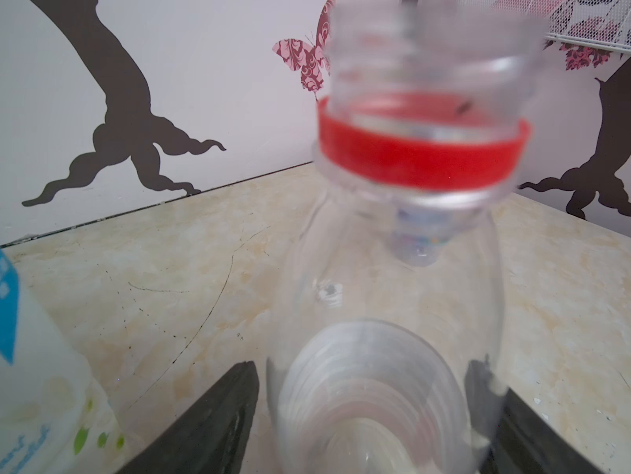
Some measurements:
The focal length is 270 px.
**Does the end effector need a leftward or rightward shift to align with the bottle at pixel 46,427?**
Left.

